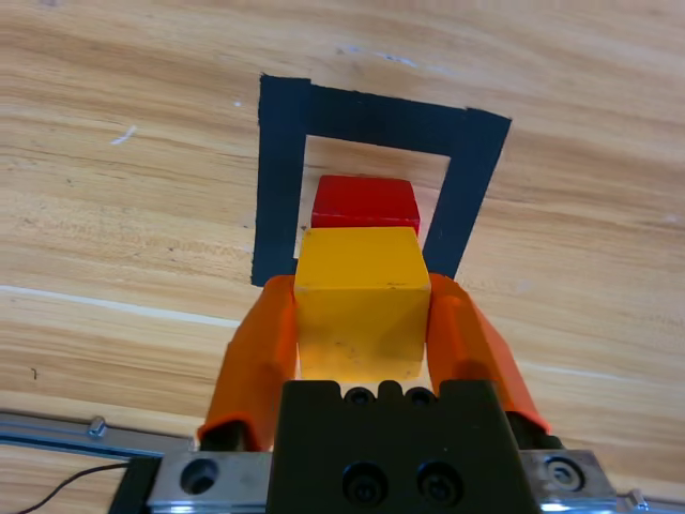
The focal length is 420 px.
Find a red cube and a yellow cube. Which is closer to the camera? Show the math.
Red cube: pixel (348, 200), depth ≈ 16.6 cm
Yellow cube: pixel (362, 283), depth ≈ 12.7 cm
Depths: 12.7 < 16.6
Answer: yellow cube
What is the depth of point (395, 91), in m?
0.166
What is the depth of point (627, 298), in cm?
21.4
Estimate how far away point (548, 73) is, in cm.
15.9
